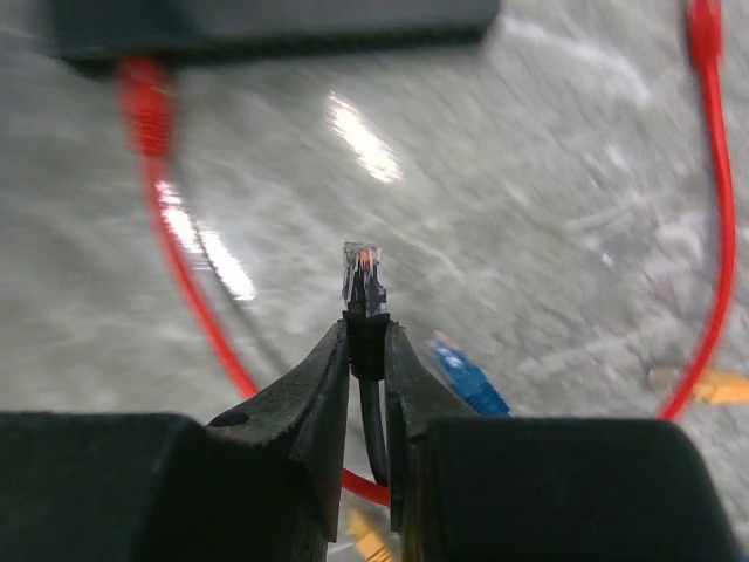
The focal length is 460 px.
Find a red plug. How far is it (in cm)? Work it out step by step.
Position in the image: (146, 98)
Edge pixels: (143, 57), (152, 157)
Apparent size = √((152 - 143)² + (157 - 57)²) = 100 px
Actual size ≈ 3.5 cm
Distance = focal length · actual size / apparent size = 460 · 3.5 / 100 = 16.1 cm
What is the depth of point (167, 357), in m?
0.19
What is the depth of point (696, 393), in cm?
19.2
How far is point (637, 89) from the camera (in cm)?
19.1
